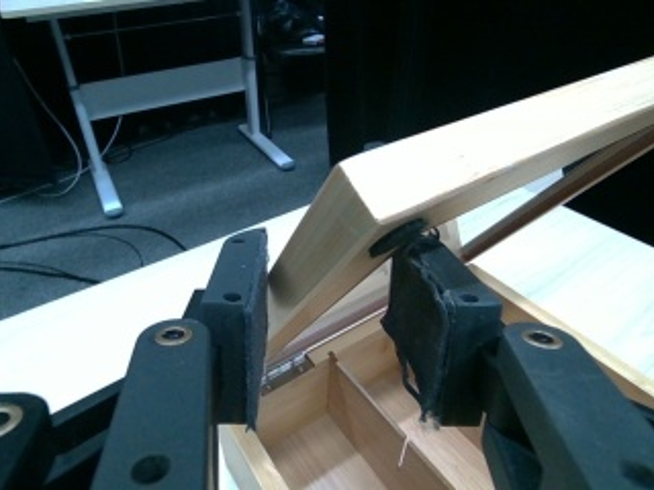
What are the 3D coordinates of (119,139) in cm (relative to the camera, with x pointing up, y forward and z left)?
(52.0, 211.0, 102.4)

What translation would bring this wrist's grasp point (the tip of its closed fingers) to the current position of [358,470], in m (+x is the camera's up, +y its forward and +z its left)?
(-0.145, 0.186, -0.020)

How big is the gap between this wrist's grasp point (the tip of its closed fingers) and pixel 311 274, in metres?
0.02

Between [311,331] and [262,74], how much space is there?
2.02 metres

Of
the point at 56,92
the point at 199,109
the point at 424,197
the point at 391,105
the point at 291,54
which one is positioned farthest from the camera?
the point at 199,109

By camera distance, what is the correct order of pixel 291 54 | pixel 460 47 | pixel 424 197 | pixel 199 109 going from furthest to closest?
1. pixel 199 109
2. pixel 291 54
3. pixel 460 47
4. pixel 424 197

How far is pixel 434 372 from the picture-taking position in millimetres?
81

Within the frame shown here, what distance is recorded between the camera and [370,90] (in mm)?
1536

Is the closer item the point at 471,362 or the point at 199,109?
the point at 471,362

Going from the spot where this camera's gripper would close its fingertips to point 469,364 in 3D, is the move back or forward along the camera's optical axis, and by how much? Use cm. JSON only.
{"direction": "back", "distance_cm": 3.4}

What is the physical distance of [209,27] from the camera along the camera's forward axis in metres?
1.88

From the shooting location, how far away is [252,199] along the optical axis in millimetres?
1772

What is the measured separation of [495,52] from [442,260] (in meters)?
1.28

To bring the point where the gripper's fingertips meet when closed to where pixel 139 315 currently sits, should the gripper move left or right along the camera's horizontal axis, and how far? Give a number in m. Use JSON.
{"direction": "left", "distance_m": 0.178}

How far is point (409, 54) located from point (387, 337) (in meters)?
1.28

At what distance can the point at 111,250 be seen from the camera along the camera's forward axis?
1.49m

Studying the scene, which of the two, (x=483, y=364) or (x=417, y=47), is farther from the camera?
(x=417, y=47)

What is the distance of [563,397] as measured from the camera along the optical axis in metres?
0.06

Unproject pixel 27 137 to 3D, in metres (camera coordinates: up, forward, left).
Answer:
(0.396, 1.544, 1.103)

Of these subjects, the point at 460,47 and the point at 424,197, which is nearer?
the point at 424,197

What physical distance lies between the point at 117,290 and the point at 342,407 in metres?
0.27

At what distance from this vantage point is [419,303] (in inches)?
3.42

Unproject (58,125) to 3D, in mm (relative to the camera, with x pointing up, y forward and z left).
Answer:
(503, 1771, 1129)

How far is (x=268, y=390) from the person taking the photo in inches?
10.66

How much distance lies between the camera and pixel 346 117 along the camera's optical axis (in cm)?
150.5

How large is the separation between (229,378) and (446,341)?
0.04 meters

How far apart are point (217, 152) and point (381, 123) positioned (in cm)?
85.9
